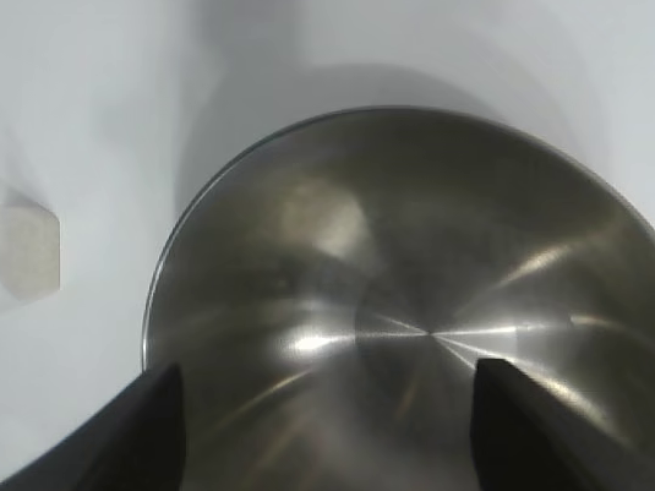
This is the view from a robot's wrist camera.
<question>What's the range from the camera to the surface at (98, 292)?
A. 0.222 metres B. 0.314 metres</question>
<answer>B</answer>
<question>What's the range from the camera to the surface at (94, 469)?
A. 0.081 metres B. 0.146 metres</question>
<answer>A</answer>
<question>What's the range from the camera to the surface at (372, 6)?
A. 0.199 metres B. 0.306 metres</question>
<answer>B</answer>
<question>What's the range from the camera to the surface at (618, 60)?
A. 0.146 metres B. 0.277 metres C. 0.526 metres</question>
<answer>B</answer>
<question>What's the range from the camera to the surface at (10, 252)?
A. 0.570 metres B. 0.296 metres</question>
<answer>B</answer>
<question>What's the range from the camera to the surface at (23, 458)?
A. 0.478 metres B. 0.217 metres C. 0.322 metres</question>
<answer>C</answer>
